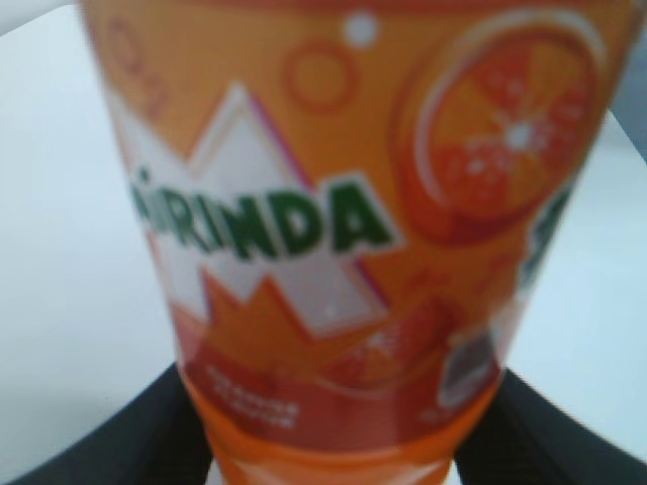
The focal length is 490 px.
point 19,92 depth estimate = 12.6 in
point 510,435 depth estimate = 3.3 in
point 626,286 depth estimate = 9.3 in
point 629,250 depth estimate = 10.1 in
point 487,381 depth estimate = 3.7 in
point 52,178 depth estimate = 10.6 in
